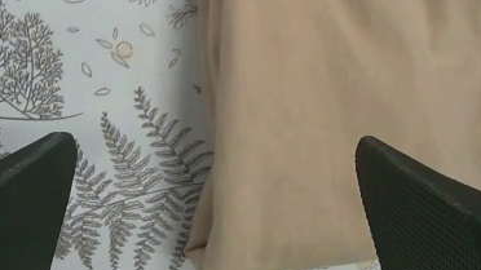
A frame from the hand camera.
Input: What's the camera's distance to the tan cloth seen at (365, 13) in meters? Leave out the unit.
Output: 0.246
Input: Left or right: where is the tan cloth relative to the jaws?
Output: right
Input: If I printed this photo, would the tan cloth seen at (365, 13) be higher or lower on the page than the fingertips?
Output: higher
